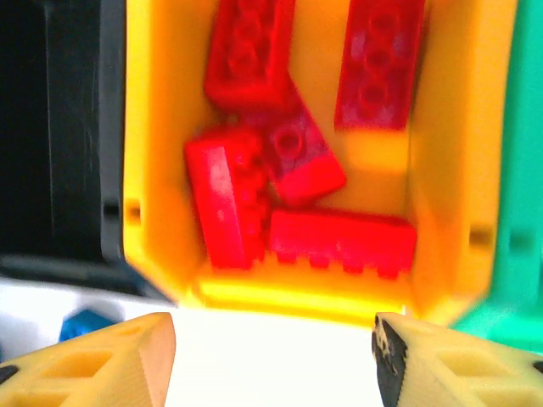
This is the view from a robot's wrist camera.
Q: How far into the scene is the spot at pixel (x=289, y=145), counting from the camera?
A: Roughly 0.16 m.
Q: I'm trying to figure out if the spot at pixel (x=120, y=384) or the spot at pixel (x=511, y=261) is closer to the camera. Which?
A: The spot at pixel (x=120, y=384), by the look of it.
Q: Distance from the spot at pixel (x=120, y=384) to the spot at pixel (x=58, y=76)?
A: Approximately 0.21 m.
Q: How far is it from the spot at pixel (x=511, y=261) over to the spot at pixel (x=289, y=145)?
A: 0.10 m or so.
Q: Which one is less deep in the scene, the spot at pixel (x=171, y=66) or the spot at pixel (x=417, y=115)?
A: The spot at pixel (x=171, y=66).
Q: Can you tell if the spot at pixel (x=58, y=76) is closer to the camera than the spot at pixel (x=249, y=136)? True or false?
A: False.
